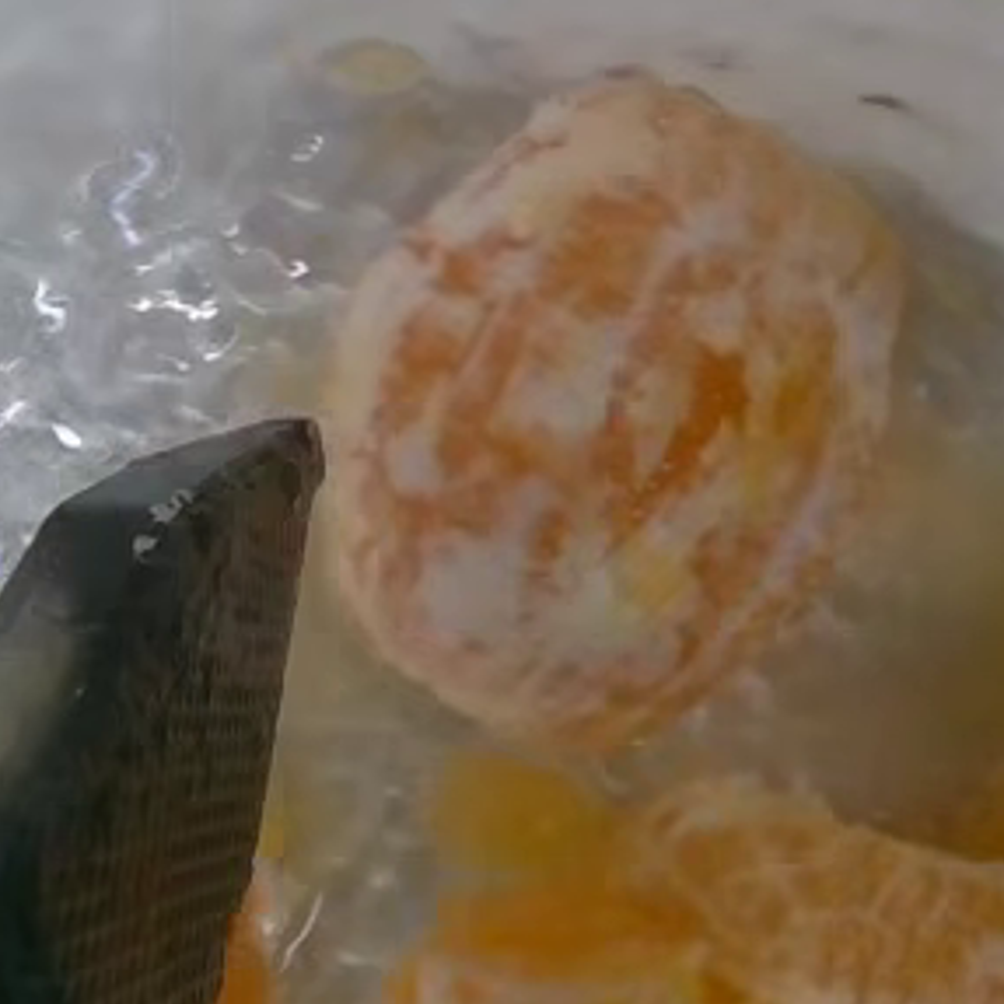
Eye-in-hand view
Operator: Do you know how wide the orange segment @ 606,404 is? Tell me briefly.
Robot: The real-world width of the orange segment @ 606,404 is close to 43 mm.
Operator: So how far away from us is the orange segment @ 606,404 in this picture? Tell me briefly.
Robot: The estimated depth of the orange segment @ 606,404 from the camera is 101 mm.
